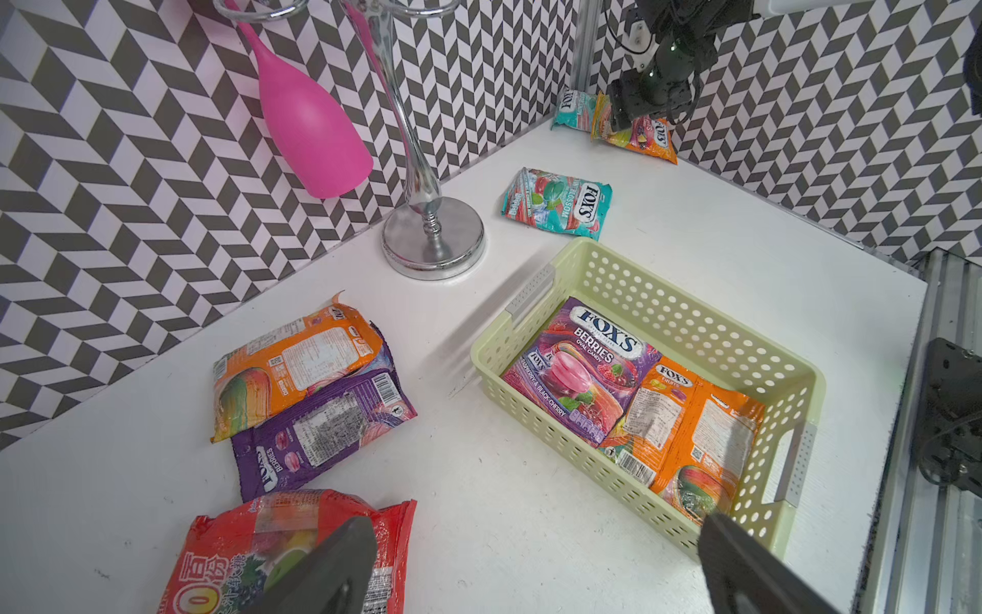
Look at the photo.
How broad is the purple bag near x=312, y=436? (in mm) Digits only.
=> 72
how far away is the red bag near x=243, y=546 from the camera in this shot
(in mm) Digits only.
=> 263
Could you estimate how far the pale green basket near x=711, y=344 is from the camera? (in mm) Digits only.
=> 387
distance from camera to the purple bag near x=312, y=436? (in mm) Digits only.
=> 341
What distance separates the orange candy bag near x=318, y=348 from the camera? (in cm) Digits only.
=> 36.4
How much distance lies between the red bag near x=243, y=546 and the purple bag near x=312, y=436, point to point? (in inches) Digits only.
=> 3.8
